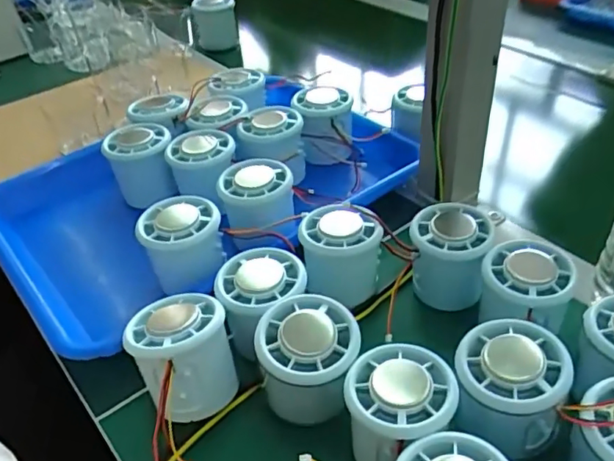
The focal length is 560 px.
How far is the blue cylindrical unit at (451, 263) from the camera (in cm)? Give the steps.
Opposite edges: (451, 202), (451, 311)
True size ≈ 7.6 cm
Size in the image = 311 − 202 = 109 px
Depth = focal length × true size ÷ size in the image = 560 × 7.6 ÷ 109 = 39.0 cm
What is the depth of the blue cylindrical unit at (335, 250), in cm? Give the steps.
Opposite edges: (348, 204), (348, 309)
True size ≈ 7.2 cm
Size in the image = 309 − 204 = 105 px
Depth = focal length × true size ÷ size in the image = 560 × 7.2 ÷ 105 = 38.4 cm
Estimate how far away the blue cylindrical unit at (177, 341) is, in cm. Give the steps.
Opposite edges: (157, 300), (219, 410)
True size ≈ 7.4 cm
Size in the image = √((219 − 157)² + (410 − 300)²) = 126 px
Depth = focal length × true size ÷ size in the image = 560 × 7.4 ÷ 126 = 32.9 cm
